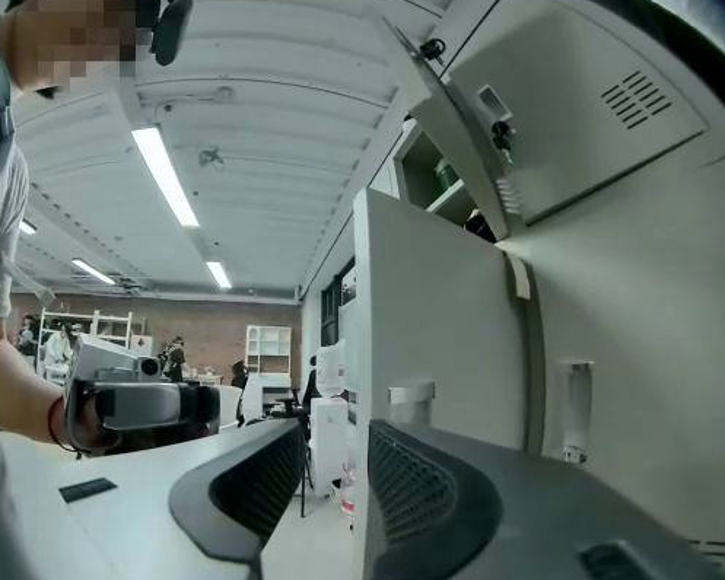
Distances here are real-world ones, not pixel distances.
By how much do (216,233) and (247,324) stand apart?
2.038m

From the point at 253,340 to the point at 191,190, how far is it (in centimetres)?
298.9

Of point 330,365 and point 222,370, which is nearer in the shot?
point 330,365

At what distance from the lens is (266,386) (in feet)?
12.470

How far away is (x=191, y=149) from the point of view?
139.1 centimetres

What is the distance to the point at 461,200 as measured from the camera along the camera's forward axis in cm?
48.7

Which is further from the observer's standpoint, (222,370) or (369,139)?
(222,370)

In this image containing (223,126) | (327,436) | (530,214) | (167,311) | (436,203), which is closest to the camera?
(530,214)

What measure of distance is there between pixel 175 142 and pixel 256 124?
742 millimetres

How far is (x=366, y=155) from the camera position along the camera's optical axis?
1707 millimetres

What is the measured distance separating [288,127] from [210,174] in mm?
924

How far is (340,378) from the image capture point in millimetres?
2149

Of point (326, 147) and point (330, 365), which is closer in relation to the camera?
point (326, 147)

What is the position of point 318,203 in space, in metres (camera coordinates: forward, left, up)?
(2.267, 0.455, 0.944)

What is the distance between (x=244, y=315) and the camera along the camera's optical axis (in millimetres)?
3969

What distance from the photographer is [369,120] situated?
141.4cm

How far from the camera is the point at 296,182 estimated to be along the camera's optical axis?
197.7cm

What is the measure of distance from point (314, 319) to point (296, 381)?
135.1cm

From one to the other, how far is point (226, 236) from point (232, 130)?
1697 mm

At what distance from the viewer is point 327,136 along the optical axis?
1.530 meters

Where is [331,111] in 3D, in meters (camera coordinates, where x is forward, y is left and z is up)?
(1.332, 0.182, 1.274)

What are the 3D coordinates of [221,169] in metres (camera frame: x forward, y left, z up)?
(1.668, 1.270, 1.157)

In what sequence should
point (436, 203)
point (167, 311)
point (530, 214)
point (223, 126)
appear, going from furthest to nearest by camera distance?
point (167, 311)
point (223, 126)
point (436, 203)
point (530, 214)
